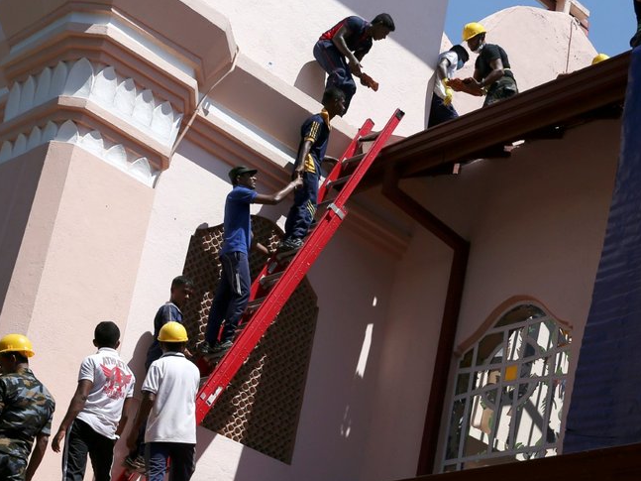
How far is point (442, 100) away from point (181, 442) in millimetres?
6349

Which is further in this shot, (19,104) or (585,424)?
(19,104)

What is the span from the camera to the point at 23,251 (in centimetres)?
1071

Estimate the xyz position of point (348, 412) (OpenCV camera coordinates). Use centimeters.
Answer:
(25, 153, 1279)

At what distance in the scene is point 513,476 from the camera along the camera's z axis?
19.4 ft

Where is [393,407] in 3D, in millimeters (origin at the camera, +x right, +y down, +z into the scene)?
(650, 1479, 12765)

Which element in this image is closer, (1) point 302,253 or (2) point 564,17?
(1) point 302,253

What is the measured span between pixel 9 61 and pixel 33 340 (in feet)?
8.87

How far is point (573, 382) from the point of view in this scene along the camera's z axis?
10.2m

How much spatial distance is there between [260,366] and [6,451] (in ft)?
14.1

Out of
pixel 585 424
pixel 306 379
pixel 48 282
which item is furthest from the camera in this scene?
pixel 306 379

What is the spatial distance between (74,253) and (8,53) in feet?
8.04

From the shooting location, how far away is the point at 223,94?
1235cm

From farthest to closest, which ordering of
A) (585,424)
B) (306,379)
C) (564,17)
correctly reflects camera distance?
(564,17) > (306,379) > (585,424)

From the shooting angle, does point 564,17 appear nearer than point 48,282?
No

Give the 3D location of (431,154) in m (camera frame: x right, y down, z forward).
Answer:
(0.94, -0.73, 12.21)

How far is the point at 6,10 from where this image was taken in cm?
1199

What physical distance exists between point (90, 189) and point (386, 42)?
4.34 meters

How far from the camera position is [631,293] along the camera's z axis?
9186mm

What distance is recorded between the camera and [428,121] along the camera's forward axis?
14.6m

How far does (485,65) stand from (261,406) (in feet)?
13.1

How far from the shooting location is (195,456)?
38.0 feet

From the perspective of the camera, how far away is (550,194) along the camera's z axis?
12127 mm
